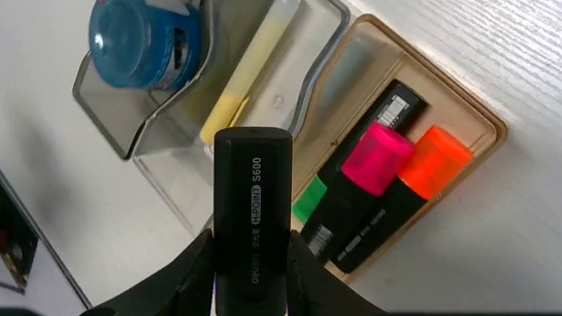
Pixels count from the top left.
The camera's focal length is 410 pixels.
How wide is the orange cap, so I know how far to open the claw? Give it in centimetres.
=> ~3.5 centimeters.
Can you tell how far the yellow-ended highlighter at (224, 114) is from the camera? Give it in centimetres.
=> ~28.2 centimeters.
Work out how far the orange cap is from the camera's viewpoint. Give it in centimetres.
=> ~20.9 centimeters.
